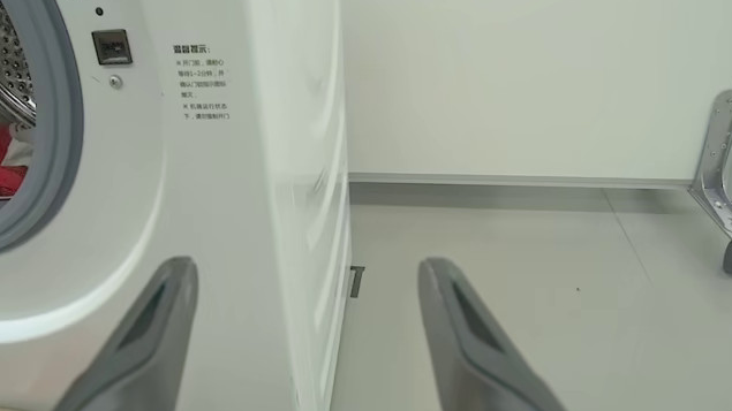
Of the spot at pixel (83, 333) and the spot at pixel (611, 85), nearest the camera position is the spot at pixel (83, 333).
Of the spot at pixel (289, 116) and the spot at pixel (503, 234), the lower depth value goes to the spot at pixel (289, 116).
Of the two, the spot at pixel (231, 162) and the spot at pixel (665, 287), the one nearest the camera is the spot at pixel (231, 162).
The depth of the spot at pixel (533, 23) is 0.866 m.
